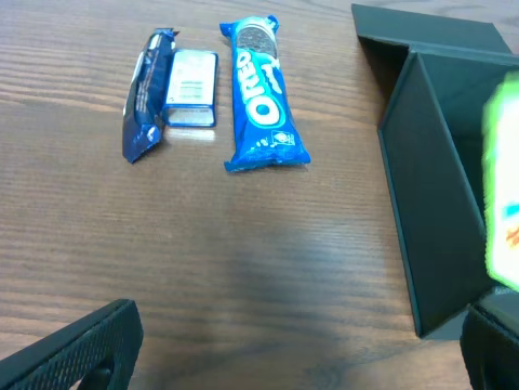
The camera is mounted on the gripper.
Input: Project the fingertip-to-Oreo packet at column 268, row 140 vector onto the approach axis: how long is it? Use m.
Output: 0.165
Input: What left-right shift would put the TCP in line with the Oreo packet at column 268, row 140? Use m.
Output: left 0.021
